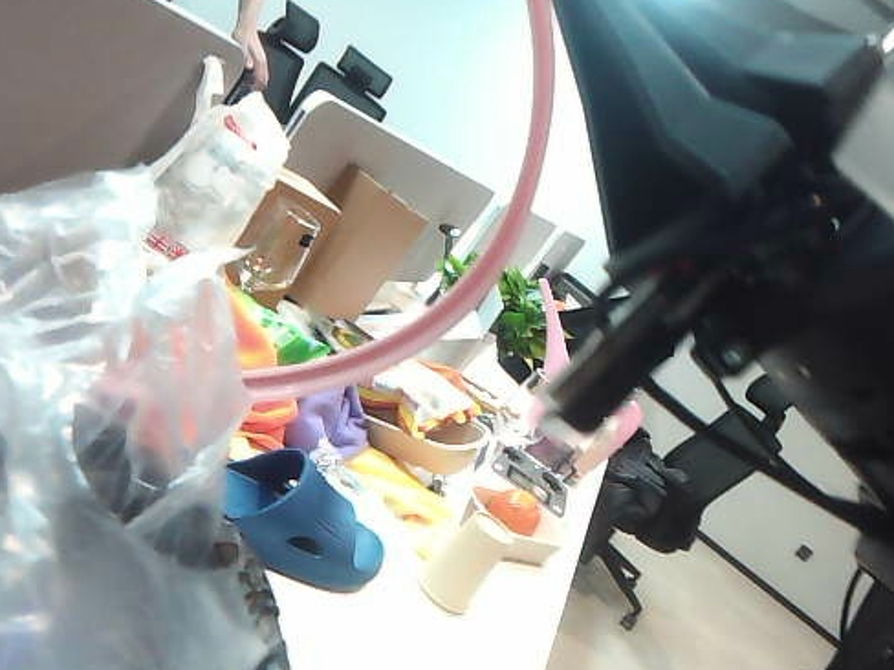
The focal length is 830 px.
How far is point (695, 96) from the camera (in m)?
0.20
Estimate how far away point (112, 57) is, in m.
0.76
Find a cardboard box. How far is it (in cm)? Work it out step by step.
Position in the image: (376, 231)
Endpoints: (313, 310), (387, 190)
Size in pixels = sqrt((387 - 313)^2 + (310 - 190)^2) = 141 px
Actual size ≈ 22.9 cm
Distance from the camera = focal length * actual size / size in pixels = 830 * 22.9 / 141 = 134.8 cm
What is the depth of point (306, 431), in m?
0.97
